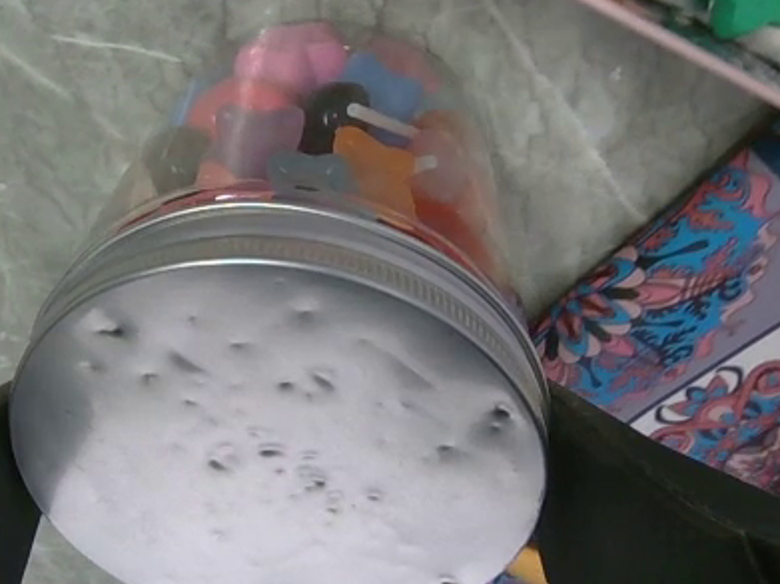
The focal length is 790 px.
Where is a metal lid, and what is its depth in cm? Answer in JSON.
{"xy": [280, 409], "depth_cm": 11.2}
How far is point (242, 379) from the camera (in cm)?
11.0
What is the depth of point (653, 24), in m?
0.125
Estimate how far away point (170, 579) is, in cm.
13.4
